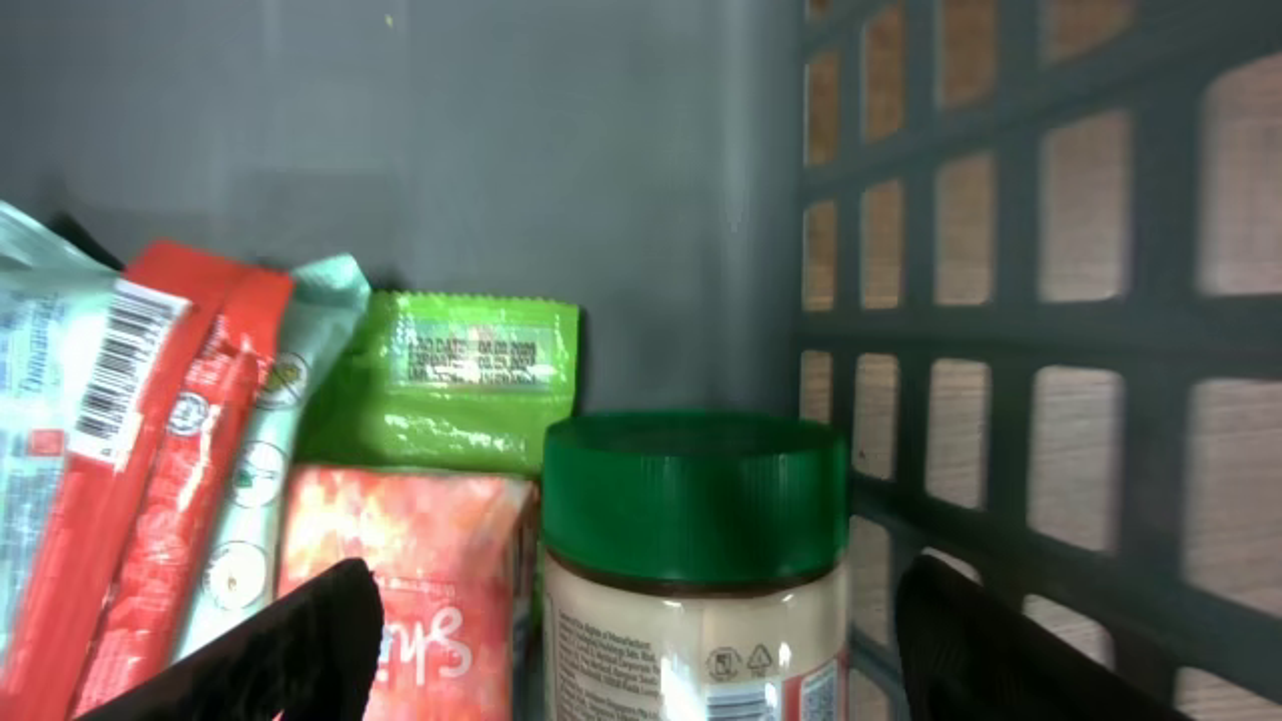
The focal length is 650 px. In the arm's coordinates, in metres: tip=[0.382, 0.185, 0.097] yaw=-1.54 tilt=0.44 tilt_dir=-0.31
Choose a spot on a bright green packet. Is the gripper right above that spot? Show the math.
Bright green packet: pixel (443, 397)
Going straight down, the gripper lands at: (637, 593)
Gap right in the image ≈ -0.037 m
Gap up in the image ≈ 0.022 m
Image right, in the arm's axes = (cos(yaw), sin(yaw)) = (cos(-1.54), sin(-1.54)) = (0.031, -1.000)
Image up, in the arm's axes = (-sin(yaw), cos(yaw)) = (1.000, 0.031)
Move = gap right × image right + gap up × image up = -0.037 × (0.031, -1.000) + 0.022 × (1.000, 0.031) = (0.021, 0.038) m
Target = tip + move = (0.382, 0.185) + (0.021, 0.038) = (0.403, 0.223) m
Length of the move = √(0.021² + 0.038²) = 0.043 m
Lined up (within 0.02 m)? 0.043 ≥ 0.02, so no
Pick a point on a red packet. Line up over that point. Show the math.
Red packet: pixel (167, 547)
Going straight down, the gripper lands at: (637, 593)
Gap right in the image ≈ -0.085 m
Gap up in the image ≈ -0.004 m
Image right, in the arm's axes = (cos(yaw), sin(yaw)) = (cos(-1.54), sin(-1.54)) = (0.031, -1.000)
Image up, in the arm's axes = (-sin(yaw), cos(yaw)) = (1.000, 0.031)
Move = gap right × image right + gap up × image up = -0.085 × (0.031, -1.000) + (-0.004) × (1.000, 0.031) = (-0.007, 0.085) m
Target = tip + move = (0.382, 0.185) + (-0.007, 0.085) = (0.375, 0.270) m
Length of the move = √((-0.007)² + 0.085²) = 0.085 m
Lined up before the move (within 0.02 m)? 0.085 ≥ 0.02, so no
